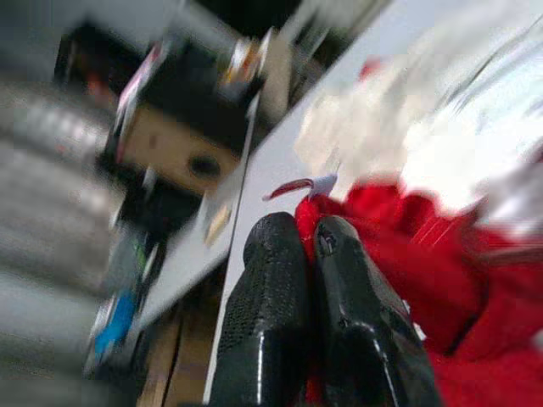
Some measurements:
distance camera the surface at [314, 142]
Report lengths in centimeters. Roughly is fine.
About 54 centimeters.

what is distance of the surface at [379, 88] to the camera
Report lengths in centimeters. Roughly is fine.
About 42 centimeters.

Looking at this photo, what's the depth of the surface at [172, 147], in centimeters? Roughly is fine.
About 100 centimeters.

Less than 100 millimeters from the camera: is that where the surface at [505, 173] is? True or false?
False.

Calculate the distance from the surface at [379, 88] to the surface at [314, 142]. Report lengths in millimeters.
About 150 millimeters.

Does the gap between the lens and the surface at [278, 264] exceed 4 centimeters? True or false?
True.

